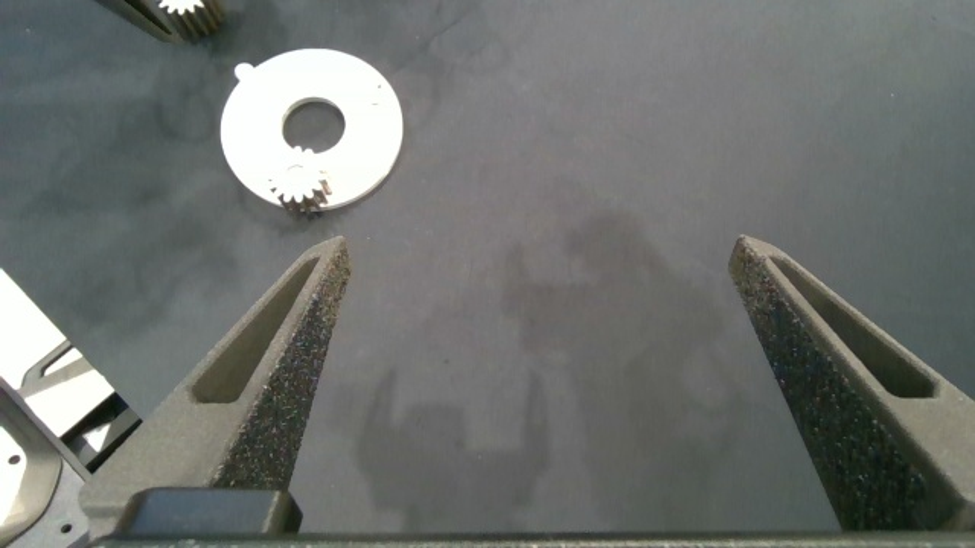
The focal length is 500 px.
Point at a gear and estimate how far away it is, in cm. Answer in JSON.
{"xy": [299, 187], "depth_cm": 35.7}
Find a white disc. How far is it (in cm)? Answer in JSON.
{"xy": [310, 75], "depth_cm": 39.3}
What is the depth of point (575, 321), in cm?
37.7
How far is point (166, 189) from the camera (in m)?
0.373
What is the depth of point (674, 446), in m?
0.362
